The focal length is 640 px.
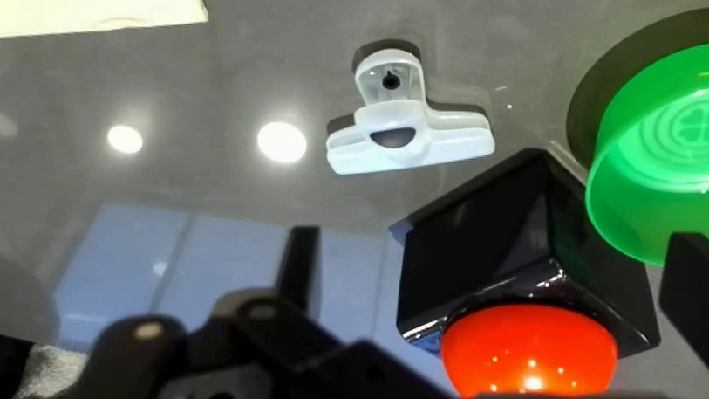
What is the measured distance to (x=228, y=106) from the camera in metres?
0.346

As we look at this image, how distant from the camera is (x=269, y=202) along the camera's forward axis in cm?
39.8

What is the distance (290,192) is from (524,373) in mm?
170

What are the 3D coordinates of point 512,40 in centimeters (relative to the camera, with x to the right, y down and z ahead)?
(7.3, -7.3, 29.0)

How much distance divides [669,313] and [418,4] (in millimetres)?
179

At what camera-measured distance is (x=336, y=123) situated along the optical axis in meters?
0.343

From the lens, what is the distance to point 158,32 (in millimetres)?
318

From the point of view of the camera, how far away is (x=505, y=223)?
325mm

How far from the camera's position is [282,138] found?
35.7cm

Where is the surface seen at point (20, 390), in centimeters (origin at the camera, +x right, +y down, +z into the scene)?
(-34.9, 20.0, 69.0)

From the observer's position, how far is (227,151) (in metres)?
0.370

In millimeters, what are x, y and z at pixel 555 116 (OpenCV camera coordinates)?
(101, -42, 318)

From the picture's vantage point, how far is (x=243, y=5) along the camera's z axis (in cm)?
29.9

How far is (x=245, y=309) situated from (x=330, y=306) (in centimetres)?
36.3

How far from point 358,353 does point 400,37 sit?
22.6 cm

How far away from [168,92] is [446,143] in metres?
0.151

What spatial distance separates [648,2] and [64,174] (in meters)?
0.345

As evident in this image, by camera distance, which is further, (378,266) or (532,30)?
(378,266)

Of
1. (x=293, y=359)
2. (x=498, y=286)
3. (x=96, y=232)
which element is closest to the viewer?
(x=293, y=359)

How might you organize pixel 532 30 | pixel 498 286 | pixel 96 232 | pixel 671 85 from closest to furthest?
1. pixel 671 85
2. pixel 532 30
3. pixel 498 286
4. pixel 96 232

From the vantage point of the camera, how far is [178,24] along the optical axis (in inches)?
12.31

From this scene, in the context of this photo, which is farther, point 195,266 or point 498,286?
point 195,266

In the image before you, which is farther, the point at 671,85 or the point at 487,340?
the point at 487,340
